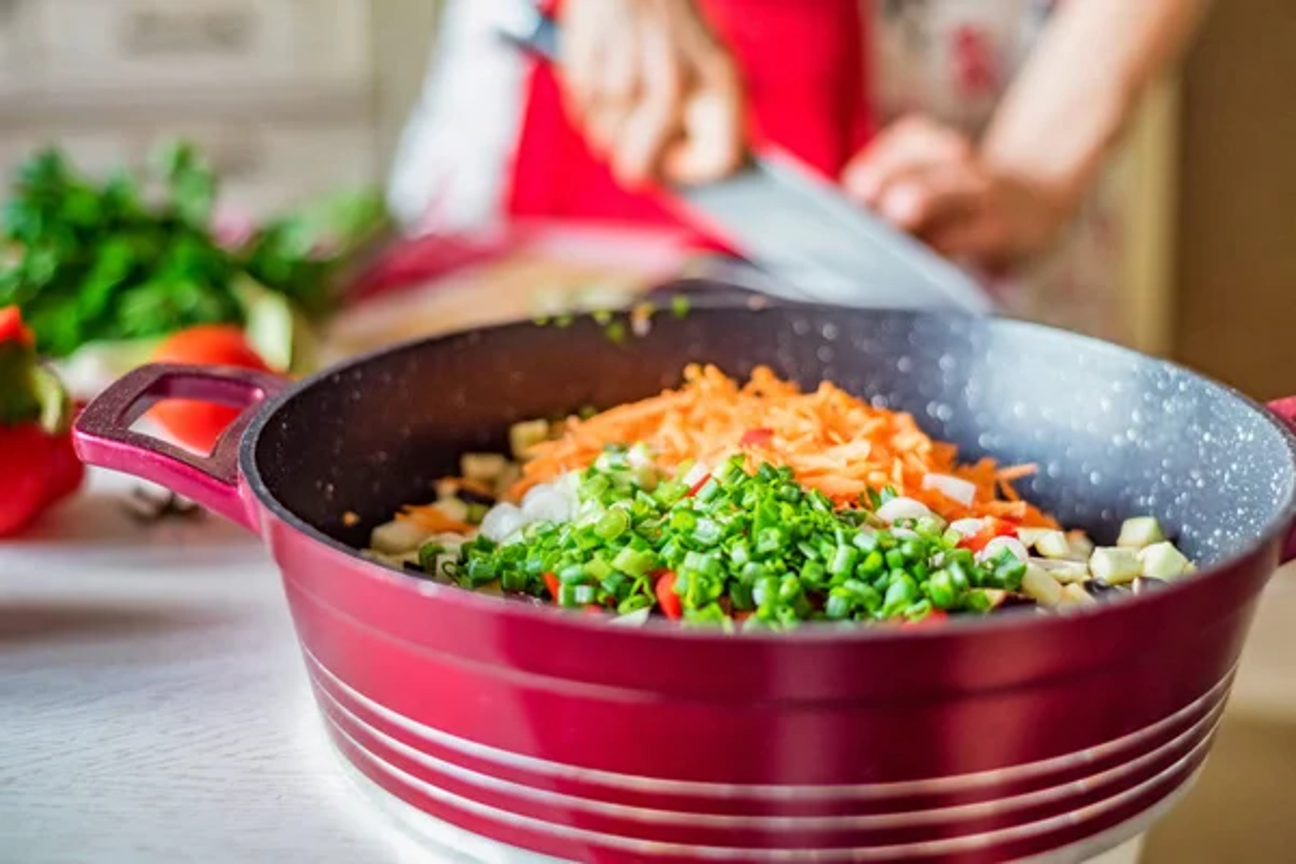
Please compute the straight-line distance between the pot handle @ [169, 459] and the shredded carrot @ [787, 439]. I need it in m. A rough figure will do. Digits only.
0.17
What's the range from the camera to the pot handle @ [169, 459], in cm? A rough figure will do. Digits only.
57
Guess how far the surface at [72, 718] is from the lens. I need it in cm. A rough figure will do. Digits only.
61
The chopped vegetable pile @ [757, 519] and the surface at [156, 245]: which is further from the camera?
surface at [156, 245]
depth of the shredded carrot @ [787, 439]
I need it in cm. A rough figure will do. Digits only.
63
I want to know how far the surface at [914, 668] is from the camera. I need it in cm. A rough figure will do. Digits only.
47
